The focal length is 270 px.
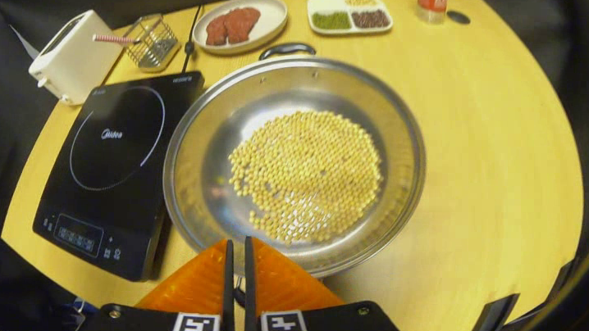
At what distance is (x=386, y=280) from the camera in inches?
9.66

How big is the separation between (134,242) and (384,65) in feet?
1.41

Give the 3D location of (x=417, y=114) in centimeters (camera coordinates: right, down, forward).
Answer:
(17.0, -7.0, 32.2)

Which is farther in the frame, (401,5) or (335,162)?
(401,5)

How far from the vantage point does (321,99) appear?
29.5cm

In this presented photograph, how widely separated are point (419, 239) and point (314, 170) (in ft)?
0.49

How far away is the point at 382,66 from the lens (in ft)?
1.19

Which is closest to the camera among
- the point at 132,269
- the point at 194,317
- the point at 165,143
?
the point at 194,317

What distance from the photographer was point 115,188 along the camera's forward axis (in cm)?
25.9

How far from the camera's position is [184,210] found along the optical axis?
9.24 inches

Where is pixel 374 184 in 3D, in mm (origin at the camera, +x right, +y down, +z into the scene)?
(83, 24, 261)

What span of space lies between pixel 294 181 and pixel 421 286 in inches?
7.87

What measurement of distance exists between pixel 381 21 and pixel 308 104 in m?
0.26

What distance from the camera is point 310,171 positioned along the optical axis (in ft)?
0.91

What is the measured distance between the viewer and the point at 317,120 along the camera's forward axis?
295mm

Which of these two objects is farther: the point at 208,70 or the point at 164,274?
the point at 208,70

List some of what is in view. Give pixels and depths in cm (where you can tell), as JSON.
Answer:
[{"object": "counter", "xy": [495, 160]}, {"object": "cooktop", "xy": [113, 160], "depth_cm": 27.6}, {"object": "cord", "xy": [189, 41]}]

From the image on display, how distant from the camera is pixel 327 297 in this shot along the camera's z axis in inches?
3.71
